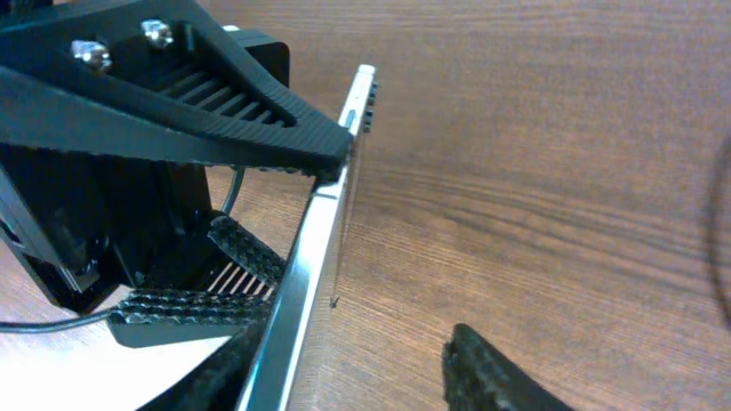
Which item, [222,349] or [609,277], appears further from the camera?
[609,277]

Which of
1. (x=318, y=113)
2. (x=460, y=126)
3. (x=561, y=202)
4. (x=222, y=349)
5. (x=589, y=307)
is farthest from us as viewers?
(x=460, y=126)

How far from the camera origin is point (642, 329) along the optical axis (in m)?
0.190

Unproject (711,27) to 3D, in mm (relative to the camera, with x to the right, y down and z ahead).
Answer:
(223, -113, 236)

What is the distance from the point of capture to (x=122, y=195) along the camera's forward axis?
13.2cm

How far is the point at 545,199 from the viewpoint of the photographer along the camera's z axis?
0.765 ft

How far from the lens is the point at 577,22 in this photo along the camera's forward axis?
0.896ft

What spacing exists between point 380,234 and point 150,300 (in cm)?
15.8

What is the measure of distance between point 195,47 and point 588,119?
0.787 ft

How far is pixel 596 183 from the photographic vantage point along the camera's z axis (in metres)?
0.225

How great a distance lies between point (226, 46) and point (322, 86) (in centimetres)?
24.8

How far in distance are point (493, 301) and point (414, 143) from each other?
129 mm

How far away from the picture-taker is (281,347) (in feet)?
0.234

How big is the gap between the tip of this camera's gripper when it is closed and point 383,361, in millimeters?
152

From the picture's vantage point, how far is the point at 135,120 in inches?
3.15

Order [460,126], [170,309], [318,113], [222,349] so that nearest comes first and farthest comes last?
1. [222,349]
2. [318,113]
3. [170,309]
4. [460,126]

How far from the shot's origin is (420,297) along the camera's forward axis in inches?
9.37

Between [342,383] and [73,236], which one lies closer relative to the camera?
[73,236]

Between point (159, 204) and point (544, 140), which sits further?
point (544, 140)

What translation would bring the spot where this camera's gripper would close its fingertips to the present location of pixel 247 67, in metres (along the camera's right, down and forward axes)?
(-0.032, -0.073, 0.009)

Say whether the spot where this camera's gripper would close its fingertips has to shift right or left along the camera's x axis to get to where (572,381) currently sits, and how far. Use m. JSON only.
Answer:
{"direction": "right", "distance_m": 0.111}

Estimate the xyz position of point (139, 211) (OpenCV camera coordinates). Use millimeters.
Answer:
(-86, 3, 143)

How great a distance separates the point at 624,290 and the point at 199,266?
216 millimetres

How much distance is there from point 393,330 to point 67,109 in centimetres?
20.5

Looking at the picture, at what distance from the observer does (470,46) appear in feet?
0.986

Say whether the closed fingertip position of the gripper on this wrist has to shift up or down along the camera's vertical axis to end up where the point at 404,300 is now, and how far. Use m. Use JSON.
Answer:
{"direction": "down", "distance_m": 0.028}

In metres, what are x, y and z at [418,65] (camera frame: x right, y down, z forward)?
(0.048, -0.117, 0.312)
